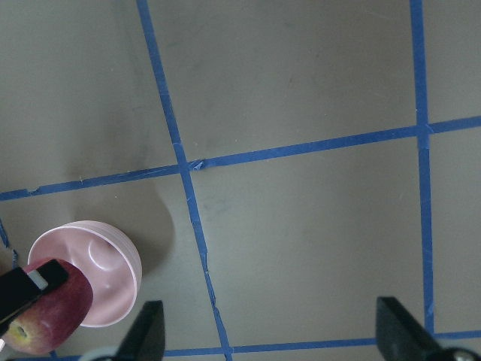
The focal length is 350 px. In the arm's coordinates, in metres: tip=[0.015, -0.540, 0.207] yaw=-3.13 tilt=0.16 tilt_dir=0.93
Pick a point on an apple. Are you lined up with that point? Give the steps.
Apple: at (47, 323)
Spot straight below the gripper: (274, 191)
Offset right in the picture ~ -0.177 m
Offset up in the picture ~ -0.076 m
Picture right, in the arm's axes = (cos(yaw), sin(yaw)) = (cos(-3.13), sin(-3.13)) = (-1.000, -0.012)
Picture up, in the arm's axes = (-sin(yaw), cos(yaw)) = (0.012, -1.000)
Move = offset right * picture right + offset up * picture up = -0.177 * (-1.000, -0.012) + (-0.076) * (0.012, -1.000) = (0.176, 0.078) m
Target = tip + move = (0.015, -0.540) + (0.176, 0.078) = (0.191, -0.462) m
Distance to move = sqrt(0.176**2 + 0.078**2) = 0.193 m
Lined up (within 0.02 m)? 0.193 >= 0.02, so no
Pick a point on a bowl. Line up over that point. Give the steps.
Bowl: at (94, 246)
Spot straight below the gripper: (274, 191)
Offset right in the picture ~ -0.212 m
Offset up in the picture ~ -0.072 m
Picture right, in the arm's axes = (cos(yaw), sin(yaw)) = (cos(-3.13), sin(-3.13)) = (-1.000, -0.012)
Picture up, in the arm's axes = (-sin(yaw), cos(yaw)) = (0.012, -1.000)
Move = offset right * picture right + offset up * picture up = -0.212 * (-1.000, -0.012) + (-0.072) * (0.012, -1.000) = (0.211, 0.075) m
Target = tip + move = (0.015, -0.540) + (0.211, 0.075) = (0.226, -0.465) m
Distance to move = sqrt(0.211**2 + 0.075**2) = 0.224 m
Lined up already (within 0.02 m)? 0.224 >= 0.02, so no
